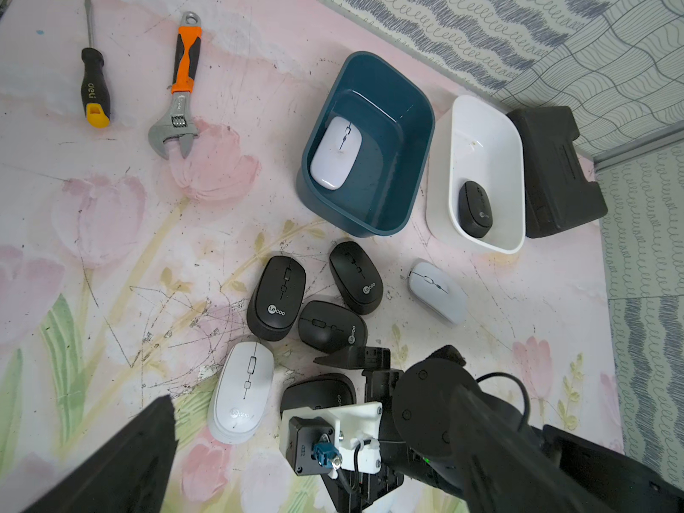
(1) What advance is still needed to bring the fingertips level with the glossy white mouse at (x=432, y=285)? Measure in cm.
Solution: Approx. 30.2 centimetres.
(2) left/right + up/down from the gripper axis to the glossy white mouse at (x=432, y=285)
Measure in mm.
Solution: It's 179 millimetres to the right and 153 millimetres down in the gripper's frame.
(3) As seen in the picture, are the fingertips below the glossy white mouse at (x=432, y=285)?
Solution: Yes.
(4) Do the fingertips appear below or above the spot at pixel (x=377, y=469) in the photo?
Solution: In the photo, the fingertips are above the spot at pixel (x=377, y=469).
